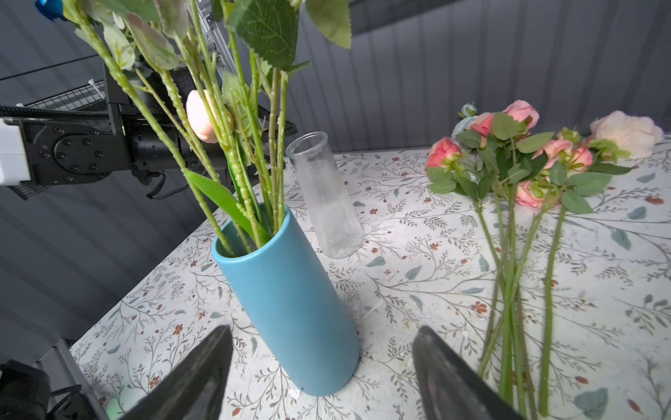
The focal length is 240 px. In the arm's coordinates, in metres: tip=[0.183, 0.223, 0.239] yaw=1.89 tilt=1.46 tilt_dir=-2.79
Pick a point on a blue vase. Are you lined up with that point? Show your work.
Blue vase: pixel (278, 277)
Spot straight below the gripper: below the image
Offset right in the image ≈ -0.048 m
Offset up in the image ≈ 0.073 m
Image right, in the arm's axes = (cos(yaw), sin(yaw)) = (cos(1.89), sin(1.89)) = (-0.314, 0.949)
Image up, in the arm's axes = (-sin(yaw), cos(yaw)) = (-0.949, -0.314)
Move = offset right × image right + offset up × image up = -0.048 × (-0.314, 0.949) + 0.073 × (-0.949, -0.314) = (-0.054, -0.068) m
New position = tip + move = (0.183, 0.223) + (-0.054, -0.068) = (0.129, 0.155) m
Distance to move = √((-0.054)² + (-0.068)²) = 0.087 m
Lined up (within 0.02 m)? 0.087 ≥ 0.02, so no
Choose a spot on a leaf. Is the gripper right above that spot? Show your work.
Leaf: pixel (590, 401)
Spot straight below the gripper: below the image
Offset right in the image ≈ 0.179 m
Offset up in the image ≈ 0.030 m
Image right, in the arm's axes = (cos(yaw), sin(yaw)) = (cos(1.89), sin(1.89)) = (-0.314, 0.949)
Image up, in the arm's axes = (-sin(yaw), cos(yaw)) = (-0.949, -0.314)
Move = offset right × image right + offset up × image up = 0.179 × (-0.314, 0.949) + 0.030 × (-0.949, -0.314) = (-0.085, 0.160) m
New position = tip + move = (0.183, 0.223) + (-0.085, 0.160) = (0.098, 0.383) m
Distance to move = √((-0.085)² + 0.160²) = 0.181 m
Lined up (within 0.02 m)? 0.181 ≥ 0.02, so no
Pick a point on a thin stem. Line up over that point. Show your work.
Thin stem: pixel (562, 213)
Spot straight below the gripper: below the image
Offset right in the image ≈ 0.304 m
Offset up in the image ≈ 0.225 m
Image right, in the arm's axes = (cos(yaw), sin(yaw)) = (cos(1.89), sin(1.89)) = (-0.314, 0.949)
Image up, in the arm's axes = (-sin(yaw), cos(yaw)) = (-0.949, -0.314)
Move = offset right × image right + offset up × image up = 0.304 × (-0.314, 0.949) + 0.225 × (-0.949, -0.314) = (-0.309, 0.218) m
New position = tip + move = (0.183, 0.223) + (-0.309, 0.218) = (-0.126, 0.441) m
Distance to move = √((-0.309)² + 0.218²) = 0.378 m
Lined up to begin with (within 0.02 m)? 0.378 ≥ 0.02, so no
